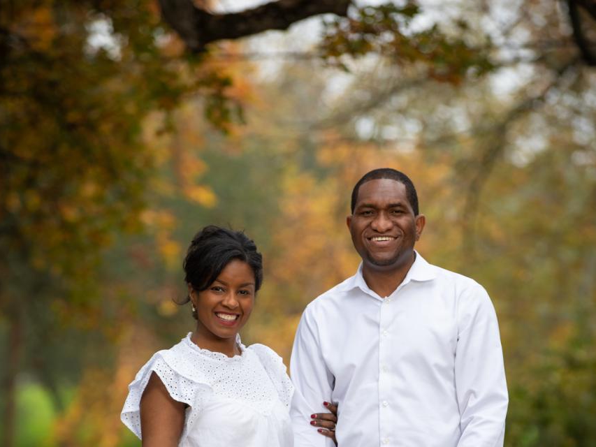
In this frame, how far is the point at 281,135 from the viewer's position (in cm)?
2960

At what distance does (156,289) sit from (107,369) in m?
2.22

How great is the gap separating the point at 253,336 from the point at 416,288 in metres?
32.1

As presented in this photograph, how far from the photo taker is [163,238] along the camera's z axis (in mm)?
19978

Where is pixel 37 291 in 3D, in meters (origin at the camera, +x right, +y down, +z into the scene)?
(-3.93, 1.03, 26.74)

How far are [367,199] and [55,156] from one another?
28.6ft

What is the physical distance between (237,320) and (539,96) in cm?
1039

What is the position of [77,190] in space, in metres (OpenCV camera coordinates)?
(-2.21, -0.33, 17.76)

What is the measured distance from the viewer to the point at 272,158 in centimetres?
2937

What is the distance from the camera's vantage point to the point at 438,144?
22483 mm

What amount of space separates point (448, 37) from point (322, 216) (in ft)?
94.7

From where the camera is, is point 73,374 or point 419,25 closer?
point 419,25

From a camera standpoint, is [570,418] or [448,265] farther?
[448,265]

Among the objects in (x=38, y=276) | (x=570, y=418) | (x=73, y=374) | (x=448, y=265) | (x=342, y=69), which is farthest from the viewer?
(x=73, y=374)

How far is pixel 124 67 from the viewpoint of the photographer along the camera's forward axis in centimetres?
1599

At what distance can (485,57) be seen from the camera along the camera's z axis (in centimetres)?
1272

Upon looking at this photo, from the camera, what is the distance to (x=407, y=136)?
2368 cm

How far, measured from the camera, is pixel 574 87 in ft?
56.7

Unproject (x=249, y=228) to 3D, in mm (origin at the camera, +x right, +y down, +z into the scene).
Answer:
(-1045, 98, 38393)

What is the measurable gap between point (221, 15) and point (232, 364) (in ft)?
15.8

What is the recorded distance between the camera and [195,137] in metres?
22.3

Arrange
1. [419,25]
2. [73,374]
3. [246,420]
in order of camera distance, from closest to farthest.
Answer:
[246,420] < [419,25] < [73,374]

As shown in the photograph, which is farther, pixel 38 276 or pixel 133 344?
pixel 133 344
